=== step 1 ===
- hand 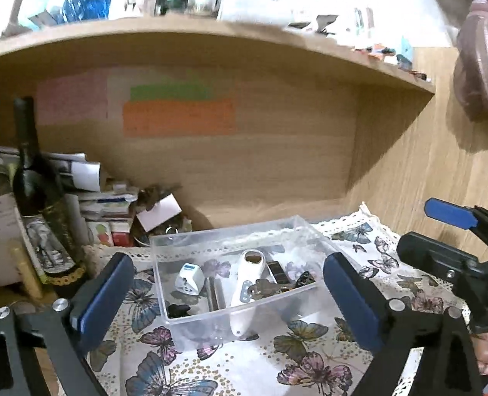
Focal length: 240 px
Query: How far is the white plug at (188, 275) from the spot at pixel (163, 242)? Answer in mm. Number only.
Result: 70
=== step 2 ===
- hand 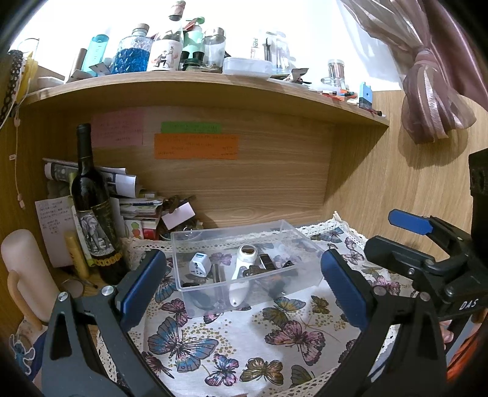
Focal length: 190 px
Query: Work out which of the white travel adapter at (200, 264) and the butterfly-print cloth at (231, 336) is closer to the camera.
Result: butterfly-print cloth
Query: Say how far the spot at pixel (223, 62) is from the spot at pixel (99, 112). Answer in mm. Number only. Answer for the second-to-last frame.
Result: 228
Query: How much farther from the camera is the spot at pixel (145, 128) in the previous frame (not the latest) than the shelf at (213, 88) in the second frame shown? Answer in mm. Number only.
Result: 135
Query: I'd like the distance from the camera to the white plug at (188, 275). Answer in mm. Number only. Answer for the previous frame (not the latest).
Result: 305
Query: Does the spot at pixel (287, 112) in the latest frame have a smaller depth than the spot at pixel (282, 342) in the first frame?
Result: No
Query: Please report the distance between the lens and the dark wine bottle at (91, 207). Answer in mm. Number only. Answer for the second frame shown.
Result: 222
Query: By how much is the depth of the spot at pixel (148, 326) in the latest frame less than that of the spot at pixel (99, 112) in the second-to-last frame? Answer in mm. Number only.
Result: 135
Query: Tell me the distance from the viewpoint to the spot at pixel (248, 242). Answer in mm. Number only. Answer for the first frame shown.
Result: 447
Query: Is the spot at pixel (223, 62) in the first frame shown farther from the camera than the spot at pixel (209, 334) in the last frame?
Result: Yes
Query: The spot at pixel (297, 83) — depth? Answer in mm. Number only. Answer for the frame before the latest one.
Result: 434
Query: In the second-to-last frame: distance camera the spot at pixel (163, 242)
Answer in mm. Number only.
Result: 340
